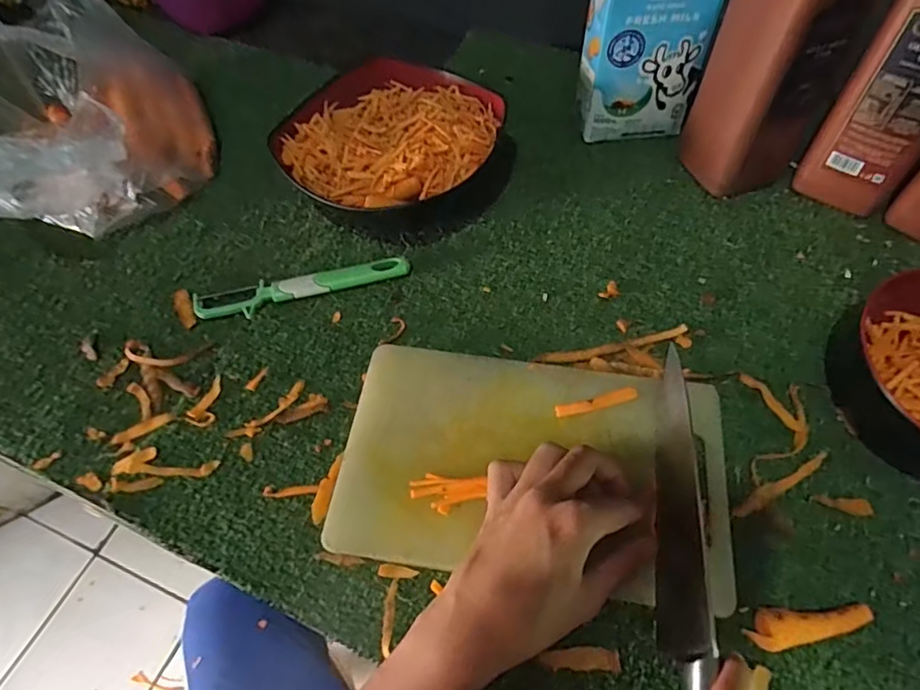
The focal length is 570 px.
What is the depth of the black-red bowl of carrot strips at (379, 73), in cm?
50.7
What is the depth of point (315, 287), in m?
0.456
